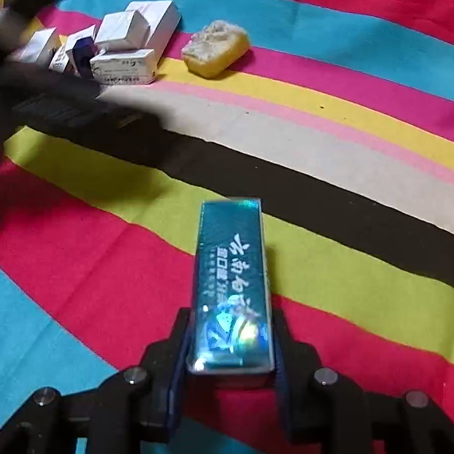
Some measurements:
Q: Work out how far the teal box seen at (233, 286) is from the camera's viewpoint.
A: 10.5 centimetres.
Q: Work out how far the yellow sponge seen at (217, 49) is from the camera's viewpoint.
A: 26.2 centimetres.
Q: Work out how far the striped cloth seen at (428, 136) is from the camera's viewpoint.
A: 22.6 centimetres.
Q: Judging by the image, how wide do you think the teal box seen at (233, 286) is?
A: 2.6 centimetres.
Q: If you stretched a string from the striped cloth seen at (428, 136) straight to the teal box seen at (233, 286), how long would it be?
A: 24.2 centimetres.
